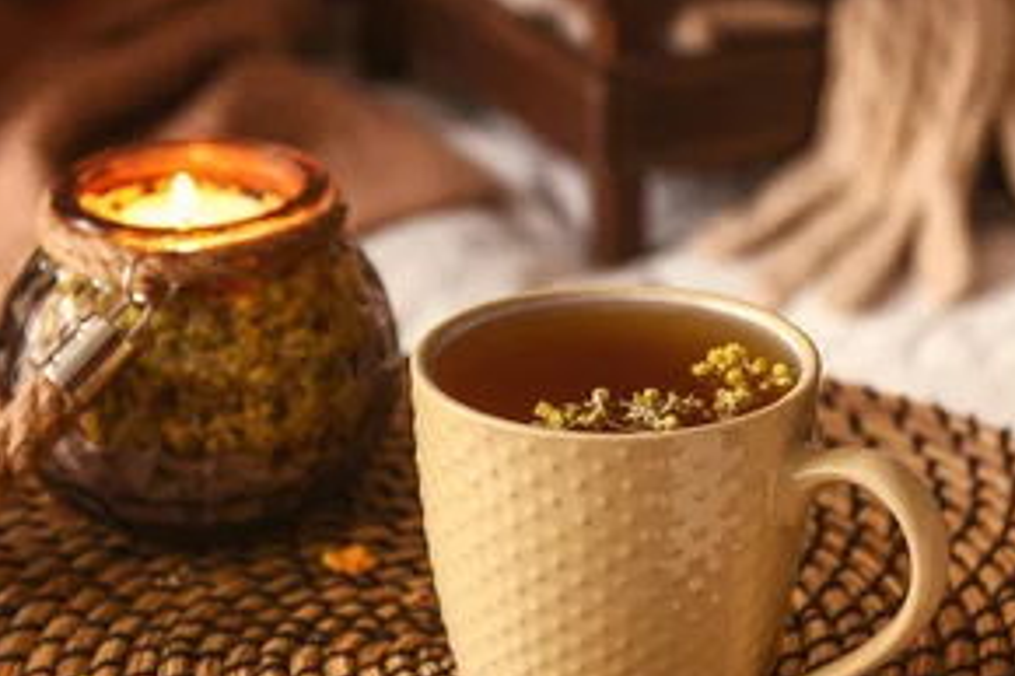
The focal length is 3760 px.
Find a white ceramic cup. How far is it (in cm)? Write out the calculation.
Position in the image: (638, 562)
Endpoints: (428, 527), (932, 611)
Span in pixels = √((932 − 428)² + (611 − 527)²) = 511 px
True span ≈ 12.3 cm
Distance from the camera = focal length × true span / span in pixels = 3760 × 12.3 / 511 = 90.5 cm
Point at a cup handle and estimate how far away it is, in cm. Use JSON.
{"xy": [904, 621], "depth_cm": 90.2}
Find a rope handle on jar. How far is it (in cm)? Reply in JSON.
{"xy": [1, 446], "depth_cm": 99.0}
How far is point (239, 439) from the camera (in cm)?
100.8
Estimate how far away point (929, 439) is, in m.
1.10
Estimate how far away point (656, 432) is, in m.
0.89
